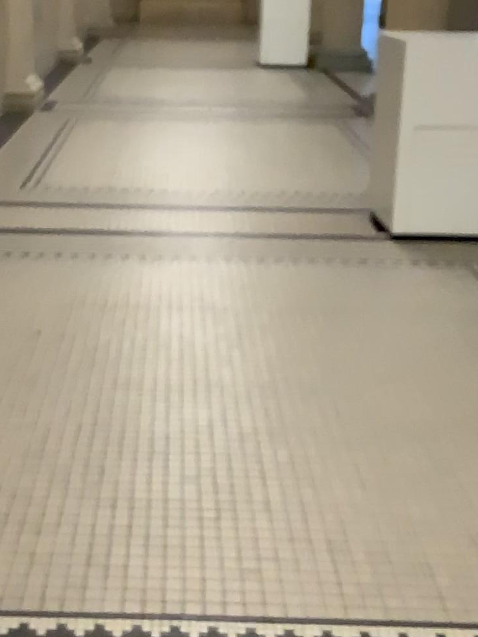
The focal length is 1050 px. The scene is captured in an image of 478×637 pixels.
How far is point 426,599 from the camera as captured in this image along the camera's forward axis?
7.93 feet

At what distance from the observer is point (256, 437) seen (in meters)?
3.14

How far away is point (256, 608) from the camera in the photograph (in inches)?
92.4

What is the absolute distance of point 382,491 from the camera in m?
2.87

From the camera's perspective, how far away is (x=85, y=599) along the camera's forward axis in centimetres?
235

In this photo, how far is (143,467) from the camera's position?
2.94m

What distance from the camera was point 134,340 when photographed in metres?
3.83

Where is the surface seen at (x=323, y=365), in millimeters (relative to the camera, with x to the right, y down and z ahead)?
(293, 159, 3698)

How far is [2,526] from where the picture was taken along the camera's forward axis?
261 cm

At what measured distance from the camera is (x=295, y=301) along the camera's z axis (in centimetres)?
432
